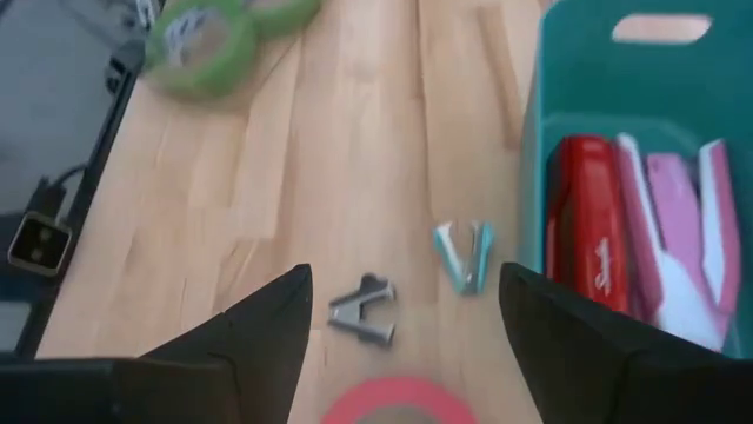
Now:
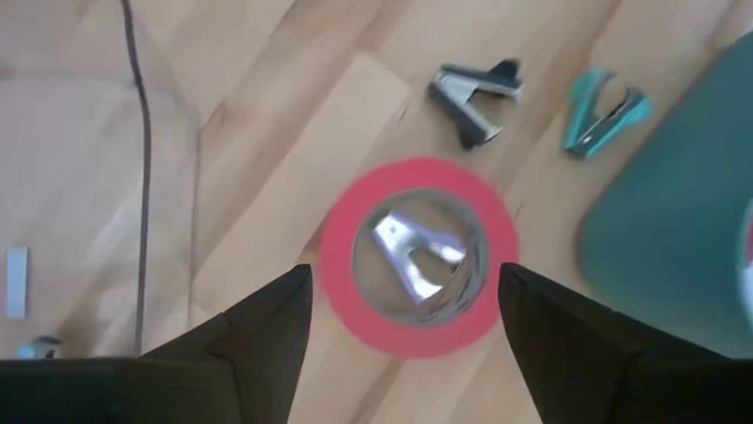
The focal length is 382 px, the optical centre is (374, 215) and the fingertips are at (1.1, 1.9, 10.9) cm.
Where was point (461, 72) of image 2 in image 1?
[343, 300]
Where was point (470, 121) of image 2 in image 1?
[369, 334]
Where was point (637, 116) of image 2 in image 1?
[488, 238]
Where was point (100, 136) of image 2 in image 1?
out of view
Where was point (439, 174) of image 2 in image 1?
[380, 391]
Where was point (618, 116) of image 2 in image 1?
[477, 247]
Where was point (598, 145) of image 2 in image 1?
[480, 276]
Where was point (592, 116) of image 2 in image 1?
[461, 259]
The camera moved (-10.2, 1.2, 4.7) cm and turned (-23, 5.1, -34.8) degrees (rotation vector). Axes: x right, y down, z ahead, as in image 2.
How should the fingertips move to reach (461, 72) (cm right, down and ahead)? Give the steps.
Match in image 1: (343, 300)
Lens distortion: small
Without the rotation = (343, 300) rotated by (23, -5.1, 34.8) degrees = (312, 110)
Disparity in x = 312 - 461 = -149 px
Pixels from centre = 312 - 374 = -62 px
Depth = (focal length * move right - pixels from centre * move ahead) / disparity = (382 * (-10.2) - (-62) * 4.7) / (-149) = (-3896.4 - (-291.4)) / (-149) = -3605 / (-149) = 24.2 cm
Right of the camera = (x - centre x) * depth / focal length = (461 - 374) * 24.2 / 382 = 5.5 cm
Down from the camera = (y - centre y) * depth / focal length = (72 - 215) * 24.2 / 382 = -9.1 cm
From the fingertips = (right, down, depth) - fingertips = (5.5, -9.1, 24.2) - (1.1, 1.9, 10.9) = (4.4, -11.0, 13.3) cm
Would closing now pinch that exact spot? no
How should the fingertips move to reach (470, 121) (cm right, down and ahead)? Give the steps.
Match in image 1: (369, 334)
Lens distortion: small
Without the rotation = (369, 334) rotated by (23, -5.1, 34.8) degrees = (317, 153)
Disparity in x = 317 - 470 = -153 px
Pixels from centre = 317 - 374 = -57 px
Depth = (focal length * move right - pixels from centre * move ahead) / disparity = (382 * (-10.2) - (-57) * 4.7) / (-153) = (-3896.4 - (-267.9)) / (-153) = -3628.5 / (-153) = 23.7 cm
Right of the camera = (x - centre x) * depth / focal length = (470 - 374) * 23.7 / 382 = 6.0 cm
Down from the camera = (y - centre y) * depth / focal length = (121 - 215) * 23.7 / 382 = -5.8 cm
From the fingertips = (right, down, depth) - fingertips = (6.0, -5.8, 23.7) - (1.1, 1.9, 10.9) = (4.9, -7.7, 12.8) cm
Would closing now pinch that exact spot? no
